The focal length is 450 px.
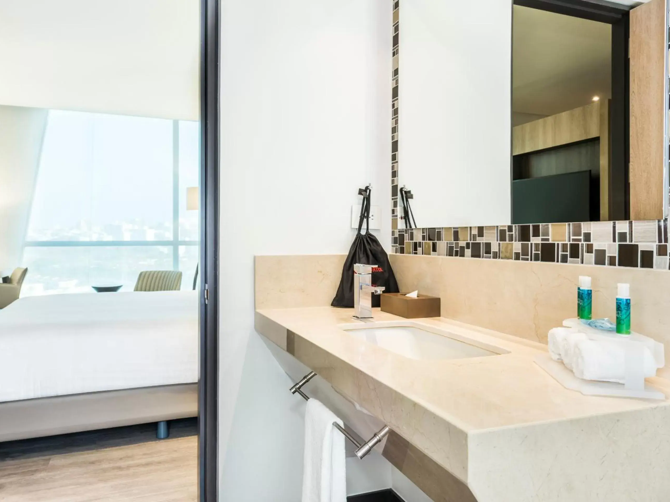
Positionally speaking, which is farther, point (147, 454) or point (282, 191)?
point (147, 454)

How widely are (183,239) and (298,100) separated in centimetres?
68

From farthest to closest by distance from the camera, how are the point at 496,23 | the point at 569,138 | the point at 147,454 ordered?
the point at 147,454 > the point at 496,23 > the point at 569,138

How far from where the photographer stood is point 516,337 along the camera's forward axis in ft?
4.00

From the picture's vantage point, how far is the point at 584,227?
3.50ft

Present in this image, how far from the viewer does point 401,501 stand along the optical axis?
1754 millimetres

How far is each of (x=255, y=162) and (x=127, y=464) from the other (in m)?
1.45

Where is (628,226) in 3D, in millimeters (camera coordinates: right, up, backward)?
(620, 53, -966)

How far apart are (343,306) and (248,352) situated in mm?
383

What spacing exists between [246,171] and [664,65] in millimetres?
1210

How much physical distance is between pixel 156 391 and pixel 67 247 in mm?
781

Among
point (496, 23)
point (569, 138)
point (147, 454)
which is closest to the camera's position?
point (569, 138)

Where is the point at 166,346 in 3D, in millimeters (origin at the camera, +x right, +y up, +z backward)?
(-742, -420, -1958)

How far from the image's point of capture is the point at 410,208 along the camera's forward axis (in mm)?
1747

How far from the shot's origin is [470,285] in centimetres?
140

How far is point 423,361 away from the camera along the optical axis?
2.98 ft

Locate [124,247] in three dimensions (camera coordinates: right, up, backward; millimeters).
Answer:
(-764, 14, -1613)

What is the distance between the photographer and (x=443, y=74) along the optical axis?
160cm

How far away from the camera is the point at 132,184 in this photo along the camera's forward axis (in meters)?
1.64

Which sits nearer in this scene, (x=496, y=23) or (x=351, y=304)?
(x=496, y=23)

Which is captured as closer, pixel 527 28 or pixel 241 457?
pixel 527 28

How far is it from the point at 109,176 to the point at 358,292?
3.24 ft

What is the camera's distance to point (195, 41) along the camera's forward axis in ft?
5.51
